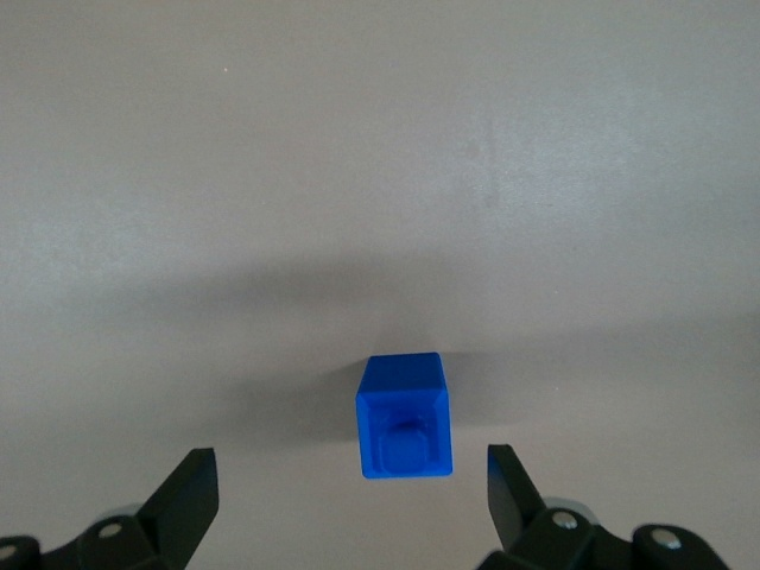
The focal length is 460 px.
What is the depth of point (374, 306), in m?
0.291
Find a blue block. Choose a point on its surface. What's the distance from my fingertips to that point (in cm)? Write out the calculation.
Where the fingertips would meet: pixel (356, 443), depth ≈ 15.5 cm
Blue block: pixel (401, 397), depth ≈ 22.9 cm
Ahead = object depth − fingertip depth = 22.9 − 15.5 = 7.4 cm
Right of the fingertips ≈ 1.8 cm
Down from the fingertips ≈ 0.3 cm
Straight-line distance = √(ahead² + right² + down²) = √(7.4² + 1.8² + 0.3²) = 7.6 cm
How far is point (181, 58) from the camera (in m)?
0.276
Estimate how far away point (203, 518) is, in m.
0.129
